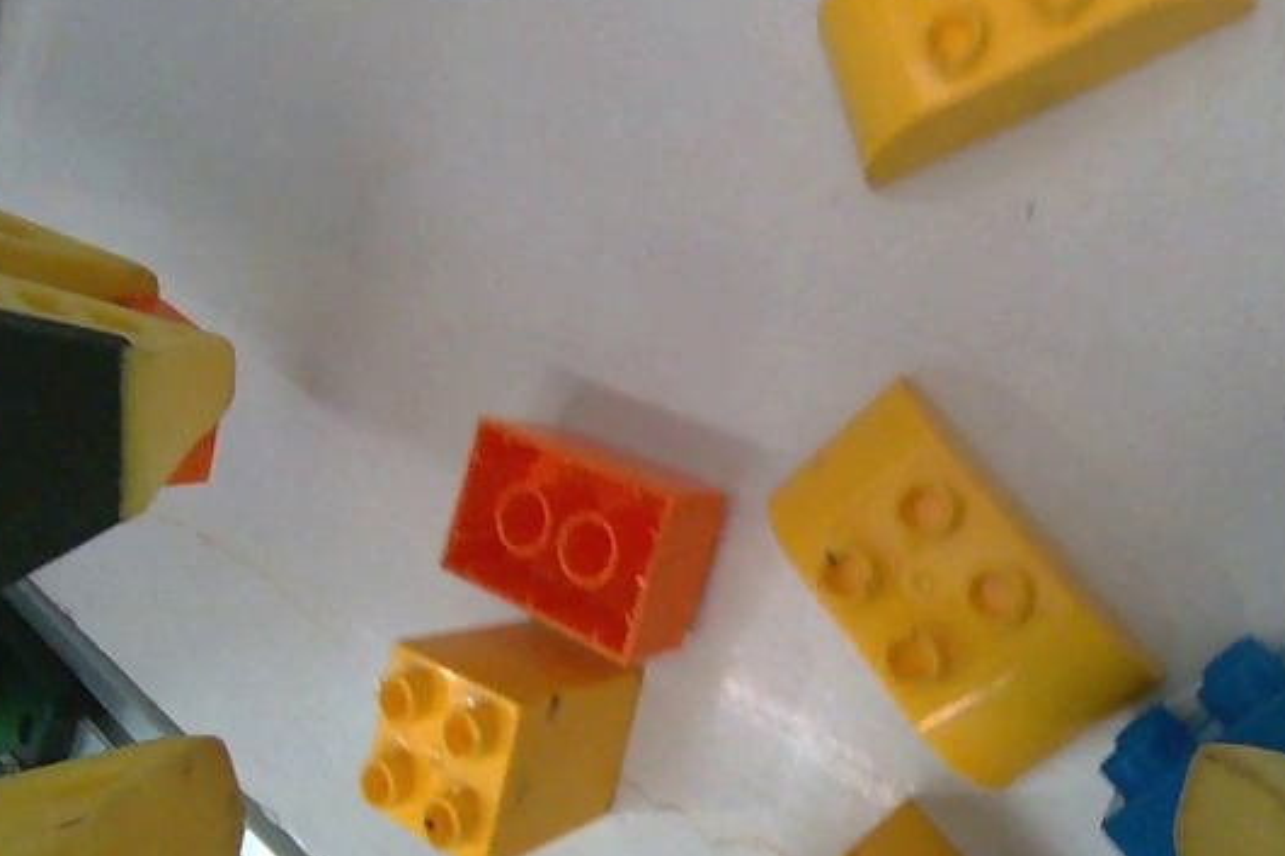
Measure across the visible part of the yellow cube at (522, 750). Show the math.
True span: about 5.0 cm
Opposite edges: (377, 715), (620, 774)
Apparent span = sqrt((620 - 377)^2 + (774 - 715)^2) = 250 px
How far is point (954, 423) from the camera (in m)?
0.16
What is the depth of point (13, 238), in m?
0.19
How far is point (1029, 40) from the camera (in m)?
0.14
